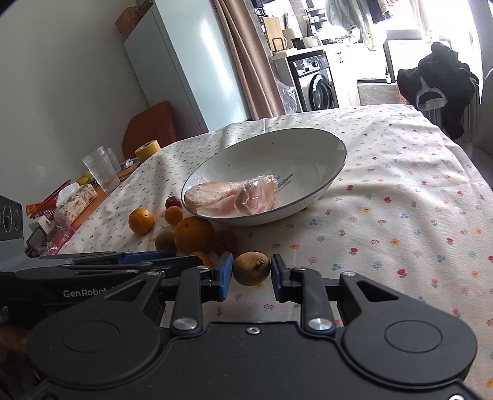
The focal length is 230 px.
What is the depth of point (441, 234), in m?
0.144
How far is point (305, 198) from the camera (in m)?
0.189
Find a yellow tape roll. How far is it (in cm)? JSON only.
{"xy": [144, 152], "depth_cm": 63.2}
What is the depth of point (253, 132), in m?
0.509
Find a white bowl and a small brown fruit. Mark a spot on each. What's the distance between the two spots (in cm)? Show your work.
White bowl: pixel (305, 158), depth: about 30.1 cm
Small brown fruit: pixel (252, 266), depth: about 12.2 cm
Offset in the image plane: about 11.8 cm
Depth offset = 30.1 - 12.2 = 17.9 cm
Total distance = sqrt(offset in the image plane^2 + depth offset^2) = sqrt(11.8^2 + 17.9^2) = 21.4 cm
